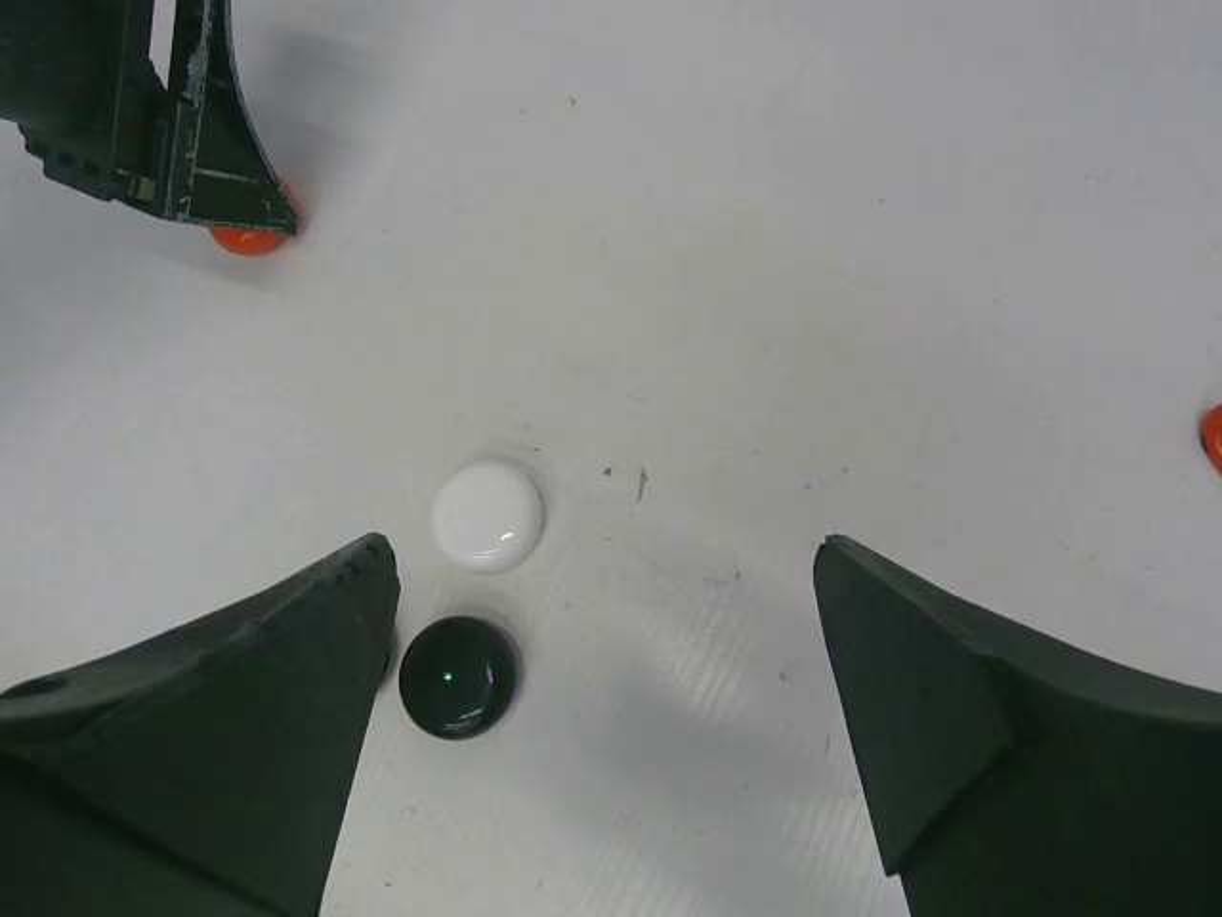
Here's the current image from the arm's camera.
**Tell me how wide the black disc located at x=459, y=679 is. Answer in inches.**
~1.9 in

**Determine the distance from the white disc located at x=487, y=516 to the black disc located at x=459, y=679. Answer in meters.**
~0.067 m

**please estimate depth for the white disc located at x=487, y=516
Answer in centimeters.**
~31.7 cm

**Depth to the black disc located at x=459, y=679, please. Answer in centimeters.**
~29.4 cm

